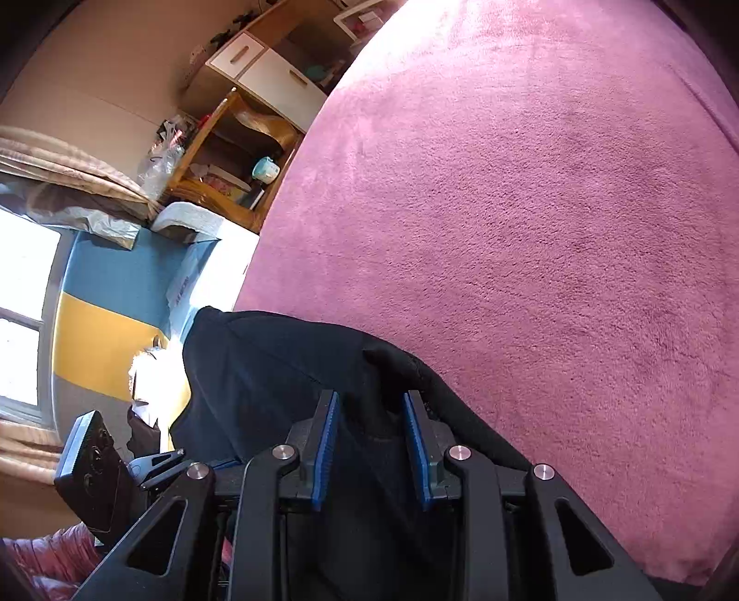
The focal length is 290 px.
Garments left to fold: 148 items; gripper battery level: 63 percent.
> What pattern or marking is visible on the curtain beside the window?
The curtain has a pattern of stripes in light and brownish tones.
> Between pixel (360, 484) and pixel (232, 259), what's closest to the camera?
Pixel (360, 484)
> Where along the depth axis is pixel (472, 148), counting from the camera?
Approximately 15.6 centimetres
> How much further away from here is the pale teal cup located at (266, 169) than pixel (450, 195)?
Approximately 85.2 centimetres
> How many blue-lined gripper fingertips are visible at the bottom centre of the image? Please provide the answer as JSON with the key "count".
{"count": 2}
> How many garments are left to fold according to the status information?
148 items
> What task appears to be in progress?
Handling a dark garment on a bed
